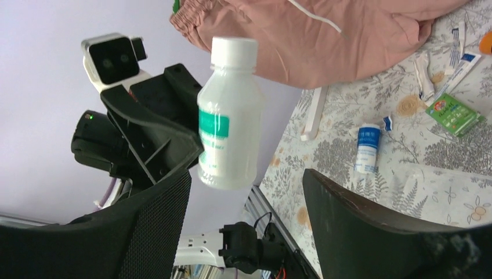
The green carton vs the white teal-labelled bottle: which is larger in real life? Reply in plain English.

my pick is the white teal-labelled bottle

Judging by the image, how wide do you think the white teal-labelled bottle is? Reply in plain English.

I'd estimate 40 millimeters.

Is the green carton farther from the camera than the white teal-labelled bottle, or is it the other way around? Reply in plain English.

It would be the green carton.

